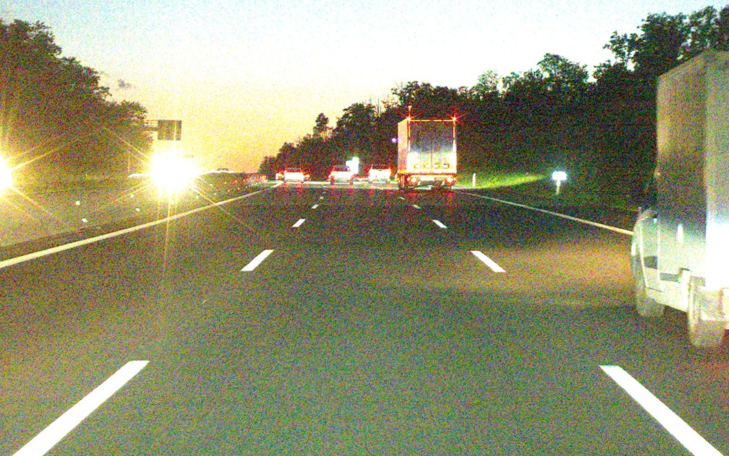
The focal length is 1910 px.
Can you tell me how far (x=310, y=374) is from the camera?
13.4m

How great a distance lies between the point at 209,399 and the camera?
472 inches

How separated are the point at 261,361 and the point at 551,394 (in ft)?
9.02

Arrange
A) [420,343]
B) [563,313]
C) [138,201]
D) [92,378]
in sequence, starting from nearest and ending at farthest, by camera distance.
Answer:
[92,378] → [420,343] → [563,313] → [138,201]

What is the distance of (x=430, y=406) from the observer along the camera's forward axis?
1173 centimetres

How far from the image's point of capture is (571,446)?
10.2 meters

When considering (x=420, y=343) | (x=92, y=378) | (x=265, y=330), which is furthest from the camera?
(x=265, y=330)

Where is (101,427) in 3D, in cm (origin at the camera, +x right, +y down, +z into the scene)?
(-149, 112, 1085)

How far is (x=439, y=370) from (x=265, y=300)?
21.9ft

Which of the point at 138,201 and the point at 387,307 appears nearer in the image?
the point at 387,307

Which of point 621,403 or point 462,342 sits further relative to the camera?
point 462,342

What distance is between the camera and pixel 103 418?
36.6 ft

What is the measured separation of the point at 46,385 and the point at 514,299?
29.3 feet

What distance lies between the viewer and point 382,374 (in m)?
13.4

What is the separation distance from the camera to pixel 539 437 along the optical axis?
10448mm

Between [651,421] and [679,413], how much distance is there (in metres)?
0.42

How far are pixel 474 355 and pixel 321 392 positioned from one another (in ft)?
8.76

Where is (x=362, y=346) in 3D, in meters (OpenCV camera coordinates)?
(-0.01, 0.94, 15.28)

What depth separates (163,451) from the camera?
10032mm

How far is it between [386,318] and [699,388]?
588 cm

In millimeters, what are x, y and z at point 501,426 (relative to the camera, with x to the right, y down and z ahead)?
(781, 1122, 10879)

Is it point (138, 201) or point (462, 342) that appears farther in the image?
point (138, 201)

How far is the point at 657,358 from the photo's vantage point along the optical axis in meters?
15.0
